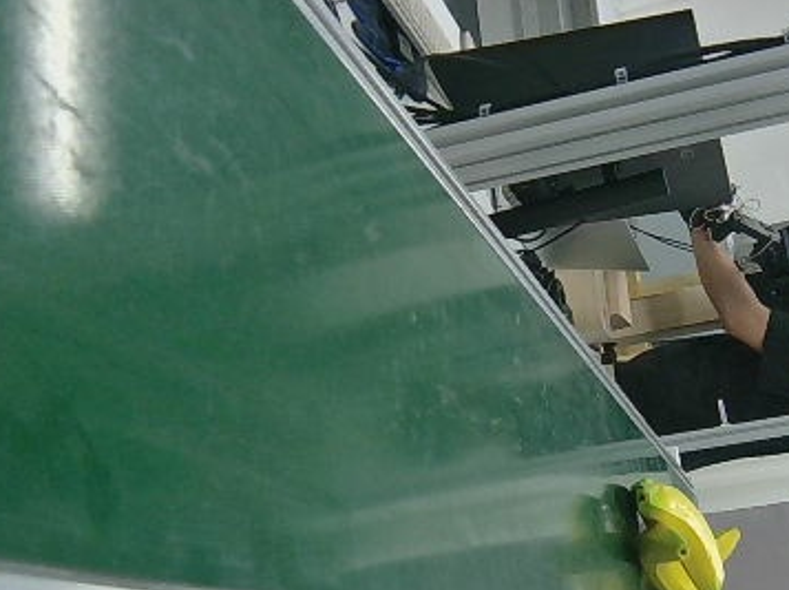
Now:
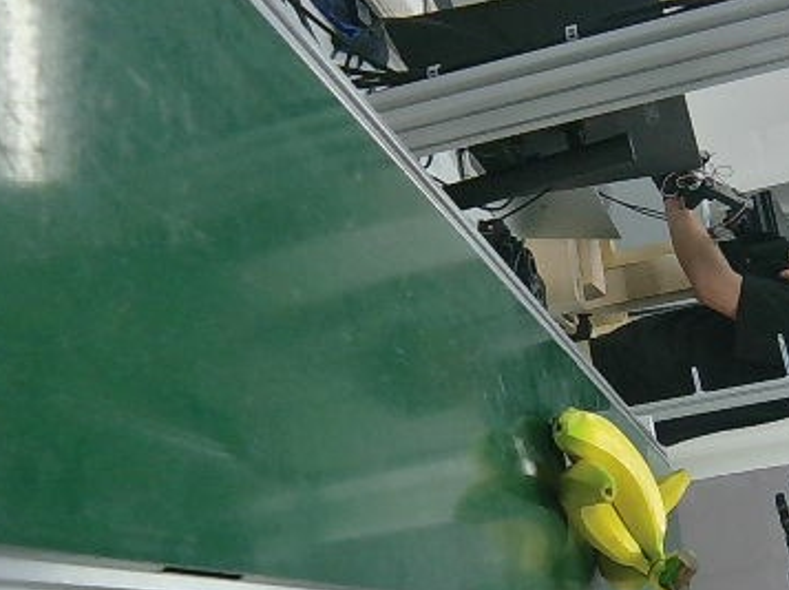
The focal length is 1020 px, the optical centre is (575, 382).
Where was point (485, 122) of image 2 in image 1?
[532, 160]
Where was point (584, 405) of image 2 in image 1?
[620, 437]
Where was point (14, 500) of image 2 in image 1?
[132, 533]
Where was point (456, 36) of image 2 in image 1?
[503, 75]
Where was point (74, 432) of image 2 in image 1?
[182, 467]
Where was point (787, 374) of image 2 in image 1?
out of view
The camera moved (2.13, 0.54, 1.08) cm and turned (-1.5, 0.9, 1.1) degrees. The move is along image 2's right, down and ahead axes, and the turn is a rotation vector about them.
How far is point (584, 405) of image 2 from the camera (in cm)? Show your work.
Same point in image 1: (620, 437)
Lens distortion: small
Without the rotation = (620, 437) rotated by (1.5, -0.9, -1.1) degrees = (605, 410)
Shift in x = 605 − 584 = 21 px
Pixels from centre = 605 − 575 = 30 px
Depth = (focal length × move right − pixels from centre × move ahead) ÷ shift = (1020 × 2.13 − 30 × 1.08) ÷ 21 = (2172.6 − 32.4) ÷ 21 = 2140.2 ÷ 21 = 101.9 cm
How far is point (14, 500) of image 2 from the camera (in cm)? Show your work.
Same point in image 1: (132, 533)
Lens distortion: small
Without the rotation = (132, 533) rotated by (1.5, -0.9, -1.1) degrees = (117, 515)
Shift in x = 117 − 14 = 103 px
Pixels from centre = 117 − 575 = -458 px
Depth = (focal length × move right − pixels from centre × move ahead) ÷ shift = (1020 × 2.13 − (-458) × 1.08) ÷ 103 = (2172.6 − (-494.64)) ÷ 103 = 2667.24 ÷ 103 = 25.9 cm
